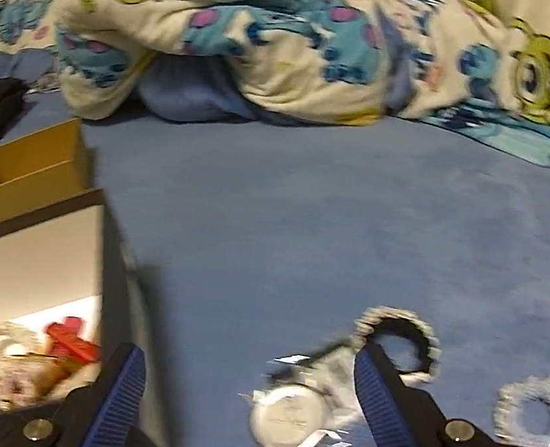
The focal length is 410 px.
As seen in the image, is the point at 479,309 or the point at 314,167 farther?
the point at 314,167

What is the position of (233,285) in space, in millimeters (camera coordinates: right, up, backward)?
(-40, -60, -389)

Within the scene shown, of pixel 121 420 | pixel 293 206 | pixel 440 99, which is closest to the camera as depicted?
pixel 121 420

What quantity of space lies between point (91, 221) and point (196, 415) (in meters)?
0.193

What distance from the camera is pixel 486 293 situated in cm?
33.8

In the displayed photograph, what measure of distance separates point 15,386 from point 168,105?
1.834ft

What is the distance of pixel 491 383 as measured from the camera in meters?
0.269

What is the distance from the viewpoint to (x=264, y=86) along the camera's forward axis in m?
0.609

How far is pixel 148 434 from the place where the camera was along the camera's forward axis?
226mm

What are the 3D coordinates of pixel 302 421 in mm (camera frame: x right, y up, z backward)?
(21, -139, -262)

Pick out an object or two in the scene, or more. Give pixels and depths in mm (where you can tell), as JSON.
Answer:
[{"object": "pale frill", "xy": [407, 339], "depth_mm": 310}, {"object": "small pale hair tie", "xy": [536, 409]}, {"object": "cartoon-print blanket", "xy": [355, 3], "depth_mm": 567}]

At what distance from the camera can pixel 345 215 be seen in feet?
1.482

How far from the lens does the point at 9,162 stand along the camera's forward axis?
0.618 m

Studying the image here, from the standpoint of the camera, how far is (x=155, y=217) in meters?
0.495

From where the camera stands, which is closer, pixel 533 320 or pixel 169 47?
pixel 533 320

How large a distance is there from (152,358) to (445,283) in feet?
0.905

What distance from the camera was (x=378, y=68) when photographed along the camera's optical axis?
0.575 meters

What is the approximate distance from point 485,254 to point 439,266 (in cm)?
5.5
